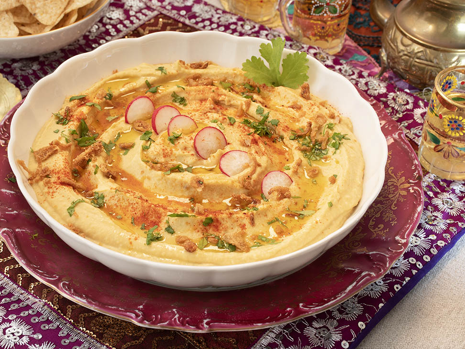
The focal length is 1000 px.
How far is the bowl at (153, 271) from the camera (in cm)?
67.5
